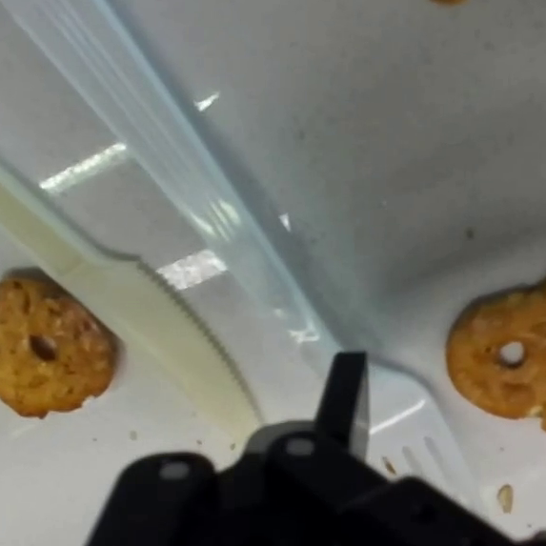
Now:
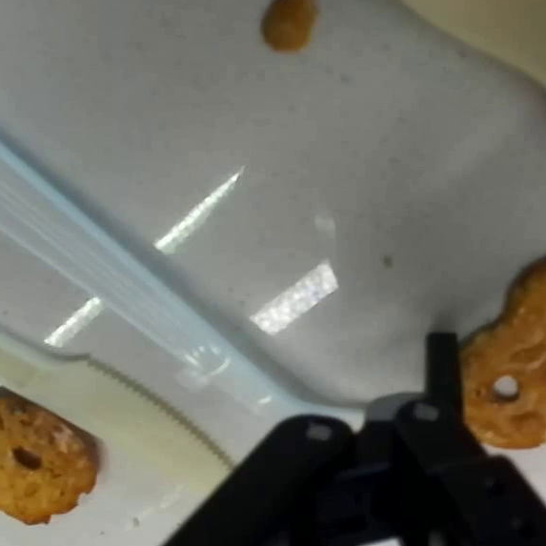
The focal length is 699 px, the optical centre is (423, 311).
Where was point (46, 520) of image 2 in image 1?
[42, 415]
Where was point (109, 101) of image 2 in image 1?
[245, 5]
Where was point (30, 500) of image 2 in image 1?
[33, 392]
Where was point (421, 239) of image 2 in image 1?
[510, 220]
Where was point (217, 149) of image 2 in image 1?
[340, 82]
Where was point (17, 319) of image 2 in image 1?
[75, 204]
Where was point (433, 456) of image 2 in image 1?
on the gripper
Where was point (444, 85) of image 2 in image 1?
out of view
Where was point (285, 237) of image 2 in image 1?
[378, 187]
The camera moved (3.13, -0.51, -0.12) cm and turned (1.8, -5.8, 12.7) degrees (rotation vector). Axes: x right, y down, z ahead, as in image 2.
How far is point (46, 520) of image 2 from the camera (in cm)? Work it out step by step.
Same point in image 1: (42, 415)
Lens distortion: small
With the camera's turn undone = (42, 415) rotated by (-1.8, 5.8, -12.7) degrees = (159, 503)
Disparity in x = 159 - 46 = 113 px
Pixels from centre = 159 - 423 = -264 px
Depth = (focal length · move right - pixels from centre · move ahead) / disparity = (699 · 3.13 - (-264) · (-0.12)) / 113 = (2187.87 - 31.68) / 113 = 2156.19 / 113 = 19.1 cm
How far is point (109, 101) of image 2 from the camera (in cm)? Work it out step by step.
Same point in image 1: (245, 5)
Lens distortion: small
With the camera's turn undone = (245, 5) rotated by (-1.8, 5.8, -12.7) degrees = (262, 75)
Disparity in x = 262 - 109 = 153 px
Pixels from centre = 262 - 423 = -161 px
Depth = (focal length · move right - pixels from centre · move ahead) / disparity = (699 · 3.13 - (-161) · (-0.12)) / 153 = (2187.87 - 19.32) / 153 = 2168.55 / 153 = 14.2 cm
